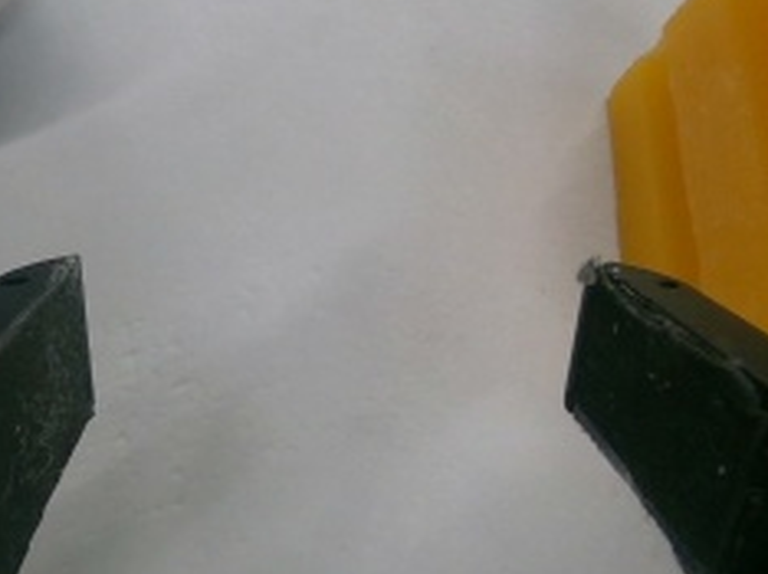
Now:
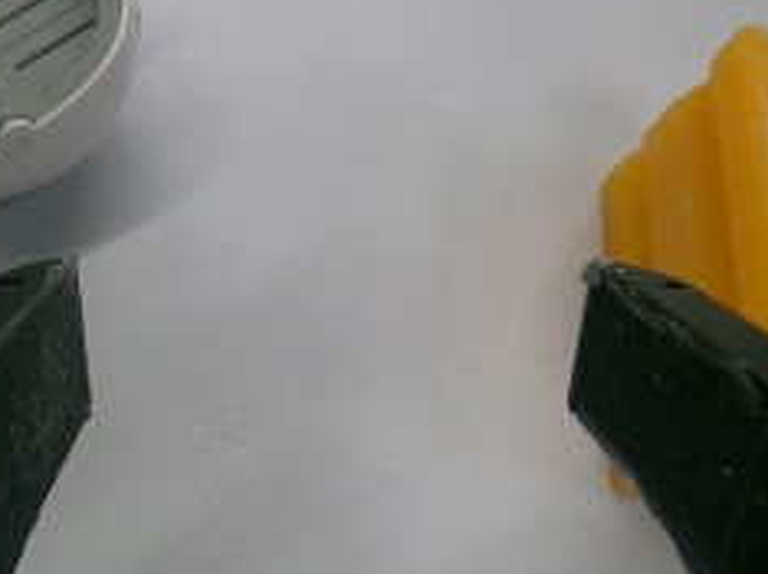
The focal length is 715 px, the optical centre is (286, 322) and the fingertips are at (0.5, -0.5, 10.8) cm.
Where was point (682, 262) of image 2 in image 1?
[727, 156]
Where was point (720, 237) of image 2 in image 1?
out of view
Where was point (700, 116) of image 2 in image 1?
out of view
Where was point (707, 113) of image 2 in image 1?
out of view
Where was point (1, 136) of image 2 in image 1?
out of view
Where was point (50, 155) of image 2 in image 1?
out of view
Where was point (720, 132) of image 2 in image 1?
out of view
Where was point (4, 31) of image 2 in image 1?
out of view
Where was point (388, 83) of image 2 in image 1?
out of view
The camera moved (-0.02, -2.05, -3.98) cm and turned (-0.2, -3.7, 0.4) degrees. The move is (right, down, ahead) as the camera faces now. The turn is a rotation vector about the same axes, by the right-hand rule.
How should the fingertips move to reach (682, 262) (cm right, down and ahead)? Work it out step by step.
Match in image 1: (727, 156)
Lens distortion: small
Corrected for the turn = (727, 156) rotated by (0.2, 3.7, -0.4) degrees = (793, 143)
Disparity in y = 143 - 262 = -119 px
Pixels from centre = 143 - 322 = -179 px
Depth = (focal length * move down - pixels from centre * move ahead) / disparity = (715 * (-2.05) - (-179) * (-3.98)) / (-119) = (-1465.75 - 712.42) / (-119) = -2178.17 / (-119) = 18.3 cm
Right of the camera = (x - centre x) * depth / focal length = (682 - 286) * 18.3 / 715 = 10.1 cm
Down from the camera = (y - centre y) * depth / focal length = (262 - 322) * 18.3 / 715 = -1.5 cm
Offset = (right, down, depth) - fingertips = (10.1, -1.5, 18.3) - (0.5, -0.5, 10.8) = (9.6, -1.0, 7.5) cm
Between the fingers? no
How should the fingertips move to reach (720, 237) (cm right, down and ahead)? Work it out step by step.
Match in image 1: out of view, so can't triangulate
Depth ~ 17.0 cm
Right of the camera = (x - centre x) * depth / focal length = (720 - 286) * 17.0 / 715 = 10.3 cm
Down from the camera = (y - centre y) * depth / focal length = (237 - 322) * 17.0 / 715 = -2.0 cm
Offset = (right, down, depth) - fingertips = (10.3, -2.0, 17.0) - (0.5, -0.5, 10.8) = (9.8, -1.5, 6.2) cm
Between the fingers? no
